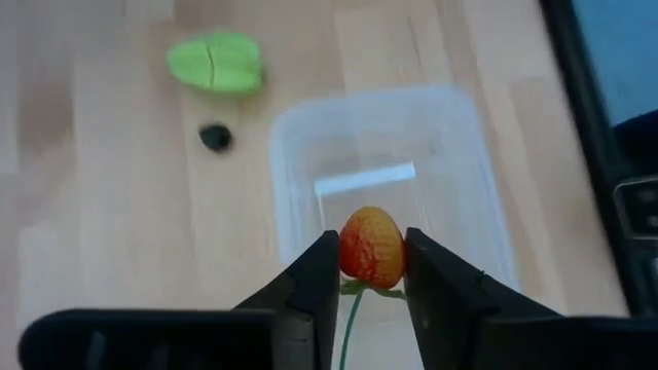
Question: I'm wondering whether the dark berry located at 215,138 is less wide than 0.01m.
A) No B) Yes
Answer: A) No

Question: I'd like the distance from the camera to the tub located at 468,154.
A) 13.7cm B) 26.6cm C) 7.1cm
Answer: B) 26.6cm

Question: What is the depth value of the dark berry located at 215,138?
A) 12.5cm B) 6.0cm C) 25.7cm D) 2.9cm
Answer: C) 25.7cm

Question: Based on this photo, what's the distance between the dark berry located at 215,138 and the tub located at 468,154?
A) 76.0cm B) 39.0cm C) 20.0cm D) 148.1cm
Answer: C) 20.0cm

